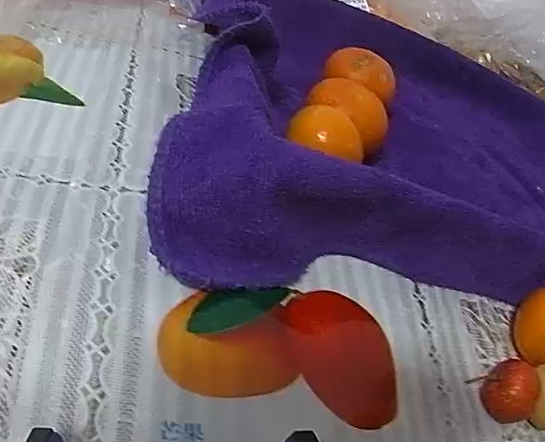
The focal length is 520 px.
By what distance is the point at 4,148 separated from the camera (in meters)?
0.176

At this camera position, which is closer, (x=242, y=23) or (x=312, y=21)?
(x=242, y=23)

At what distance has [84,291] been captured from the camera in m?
0.146

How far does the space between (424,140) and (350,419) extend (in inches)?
7.67

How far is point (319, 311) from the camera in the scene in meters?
0.177

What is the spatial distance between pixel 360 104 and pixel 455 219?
72mm

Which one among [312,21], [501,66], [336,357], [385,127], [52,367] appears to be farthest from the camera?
[501,66]

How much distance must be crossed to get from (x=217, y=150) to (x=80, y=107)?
0.082 meters

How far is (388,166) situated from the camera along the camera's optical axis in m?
0.258

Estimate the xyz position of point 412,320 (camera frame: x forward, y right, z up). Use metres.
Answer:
(0.193, 0.055, -0.036)

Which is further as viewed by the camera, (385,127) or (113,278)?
(385,127)

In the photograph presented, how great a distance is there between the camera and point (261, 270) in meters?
0.169

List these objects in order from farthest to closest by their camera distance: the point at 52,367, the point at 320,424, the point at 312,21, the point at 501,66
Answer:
the point at 501,66 > the point at 312,21 > the point at 320,424 > the point at 52,367

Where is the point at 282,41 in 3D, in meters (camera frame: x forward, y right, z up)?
(0.315, 0.009, 0.113)

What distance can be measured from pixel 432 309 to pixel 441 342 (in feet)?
0.052

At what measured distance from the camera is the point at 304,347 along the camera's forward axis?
0.163 m

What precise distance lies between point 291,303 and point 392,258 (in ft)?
0.171

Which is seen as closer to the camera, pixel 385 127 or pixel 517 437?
pixel 517 437

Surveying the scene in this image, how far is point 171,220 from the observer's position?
0.158m

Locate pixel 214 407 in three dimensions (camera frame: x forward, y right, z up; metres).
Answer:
(0.136, -0.015, -0.051)

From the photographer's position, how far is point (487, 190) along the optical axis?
0.957ft

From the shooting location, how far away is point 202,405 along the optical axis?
135 mm

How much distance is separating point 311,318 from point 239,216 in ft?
0.142
